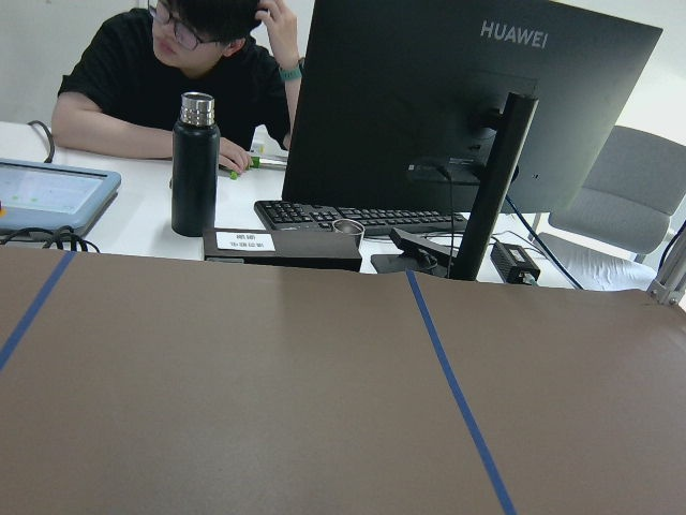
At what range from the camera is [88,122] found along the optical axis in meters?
1.014

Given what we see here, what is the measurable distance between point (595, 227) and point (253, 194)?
142.4 centimetres

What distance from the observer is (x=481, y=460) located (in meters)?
0.408

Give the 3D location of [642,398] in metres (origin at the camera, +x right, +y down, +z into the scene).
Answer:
(0.313, 0.149, 0.515)

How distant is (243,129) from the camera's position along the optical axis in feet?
3.863

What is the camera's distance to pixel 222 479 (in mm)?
353

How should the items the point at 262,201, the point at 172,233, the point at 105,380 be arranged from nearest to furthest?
the point at 105,380 < the point at 172,233 < the point at 262,201

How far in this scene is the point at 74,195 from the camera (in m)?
0.811

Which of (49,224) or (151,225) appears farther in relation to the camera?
(151,225)

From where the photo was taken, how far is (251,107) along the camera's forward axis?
45.72 inches

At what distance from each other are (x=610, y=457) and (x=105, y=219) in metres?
0.776

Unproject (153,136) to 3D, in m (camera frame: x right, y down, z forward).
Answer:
(-0.400, -0.251, 1.045)

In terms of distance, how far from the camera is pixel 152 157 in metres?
1.057

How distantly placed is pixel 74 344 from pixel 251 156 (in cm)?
77.3

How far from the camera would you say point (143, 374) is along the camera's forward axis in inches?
16.56

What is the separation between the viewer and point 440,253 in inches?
32.19

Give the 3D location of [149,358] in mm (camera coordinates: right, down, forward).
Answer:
(-172, 92, 439)

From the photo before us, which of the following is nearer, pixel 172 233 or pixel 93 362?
pixel 93 362

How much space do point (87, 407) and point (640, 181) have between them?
1904 millimetres

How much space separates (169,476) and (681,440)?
18.22 inches

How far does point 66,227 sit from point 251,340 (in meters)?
0.402

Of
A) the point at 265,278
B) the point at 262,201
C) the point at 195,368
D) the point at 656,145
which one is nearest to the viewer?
the point at 195,368

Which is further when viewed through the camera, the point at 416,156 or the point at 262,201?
the point at 262,201
